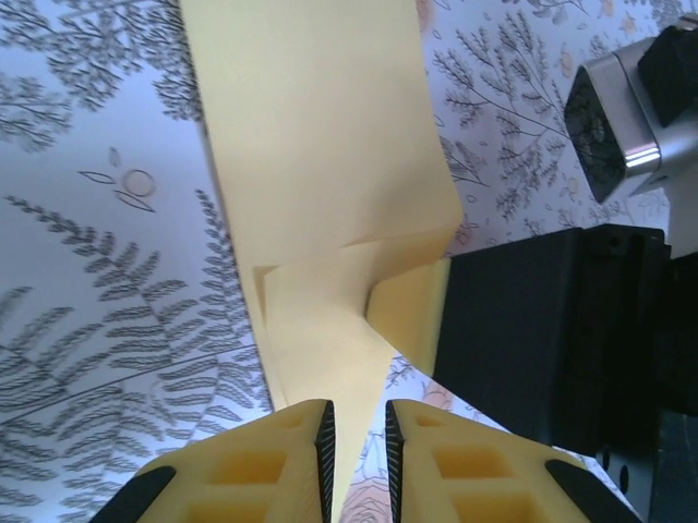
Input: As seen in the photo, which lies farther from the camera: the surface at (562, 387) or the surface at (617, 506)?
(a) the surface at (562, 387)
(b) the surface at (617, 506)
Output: a
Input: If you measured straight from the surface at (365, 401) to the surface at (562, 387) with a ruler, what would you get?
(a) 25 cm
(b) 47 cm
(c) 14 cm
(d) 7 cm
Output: d
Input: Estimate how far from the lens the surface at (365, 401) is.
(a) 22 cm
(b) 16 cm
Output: b
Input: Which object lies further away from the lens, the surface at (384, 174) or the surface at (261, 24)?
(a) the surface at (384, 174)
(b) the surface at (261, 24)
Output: a
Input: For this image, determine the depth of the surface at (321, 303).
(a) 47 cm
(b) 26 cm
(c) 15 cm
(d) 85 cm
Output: c
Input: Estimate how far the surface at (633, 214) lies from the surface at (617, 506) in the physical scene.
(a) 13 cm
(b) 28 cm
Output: b
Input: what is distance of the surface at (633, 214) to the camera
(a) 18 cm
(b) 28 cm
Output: b
